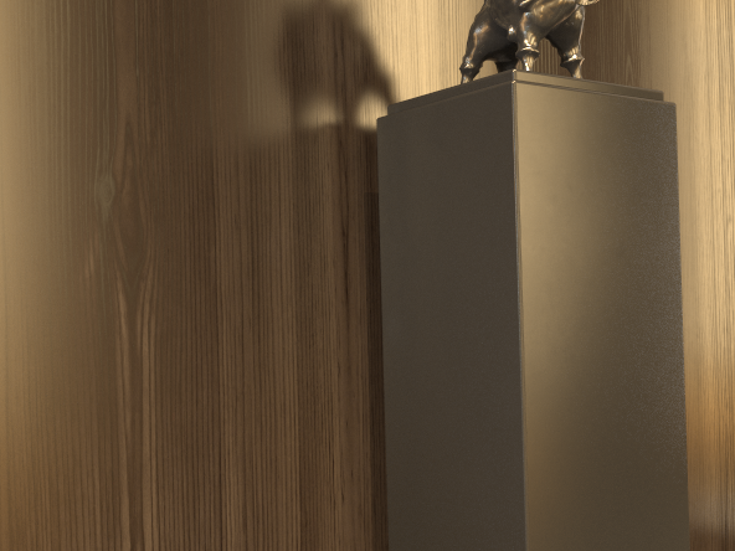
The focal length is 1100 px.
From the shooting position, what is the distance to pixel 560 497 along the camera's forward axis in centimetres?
107

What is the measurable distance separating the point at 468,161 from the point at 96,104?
38 centimetres

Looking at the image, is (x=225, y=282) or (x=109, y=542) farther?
(x=225, y=282)

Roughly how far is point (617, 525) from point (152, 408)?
50 centimetres

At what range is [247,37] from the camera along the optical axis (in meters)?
1.24

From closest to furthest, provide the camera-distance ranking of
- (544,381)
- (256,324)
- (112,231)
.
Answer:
(544,381) < (112,231) < (256,324)

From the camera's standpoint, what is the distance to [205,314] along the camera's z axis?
1.19 metres

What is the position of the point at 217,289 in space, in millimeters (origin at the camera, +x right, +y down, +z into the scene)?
(-160, 16, 1201)

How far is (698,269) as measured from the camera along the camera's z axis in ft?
5.39

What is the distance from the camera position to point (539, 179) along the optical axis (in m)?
1.08

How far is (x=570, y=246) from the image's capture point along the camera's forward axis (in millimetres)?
1096

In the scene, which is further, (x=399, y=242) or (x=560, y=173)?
(x=399, y=242)

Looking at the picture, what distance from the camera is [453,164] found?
1.14 m

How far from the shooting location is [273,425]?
123cm

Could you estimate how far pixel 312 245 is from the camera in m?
1.27

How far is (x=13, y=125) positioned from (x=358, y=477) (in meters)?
0.54

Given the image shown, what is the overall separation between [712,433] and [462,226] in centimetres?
73

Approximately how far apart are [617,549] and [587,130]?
1.42 feet

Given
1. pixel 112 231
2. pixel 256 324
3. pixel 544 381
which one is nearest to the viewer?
pixel 544 381

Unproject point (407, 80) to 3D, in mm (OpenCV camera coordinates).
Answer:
(50, -240, 1354)

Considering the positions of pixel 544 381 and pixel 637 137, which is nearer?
pixel 544 381

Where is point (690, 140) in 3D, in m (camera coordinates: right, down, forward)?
(0.49, -0.21, 1.64)

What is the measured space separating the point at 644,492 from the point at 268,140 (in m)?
0.56
